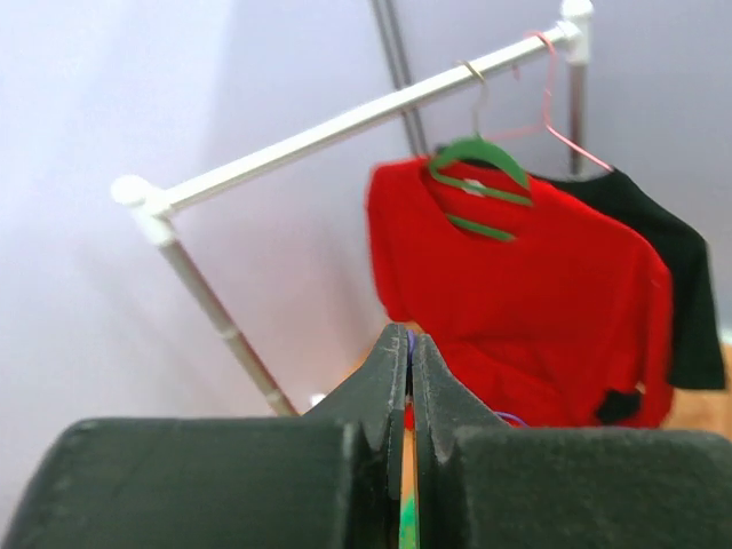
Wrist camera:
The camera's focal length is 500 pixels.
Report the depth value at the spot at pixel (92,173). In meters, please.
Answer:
0.583 meters
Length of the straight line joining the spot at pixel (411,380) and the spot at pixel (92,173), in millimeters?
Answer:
590 millimeters
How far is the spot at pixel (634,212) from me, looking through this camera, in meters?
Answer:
0.508 meters
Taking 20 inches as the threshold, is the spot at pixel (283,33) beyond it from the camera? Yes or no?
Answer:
Yes
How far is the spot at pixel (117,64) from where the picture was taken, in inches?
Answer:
22.9 inches
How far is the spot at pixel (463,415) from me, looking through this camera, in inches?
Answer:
3.2 inches
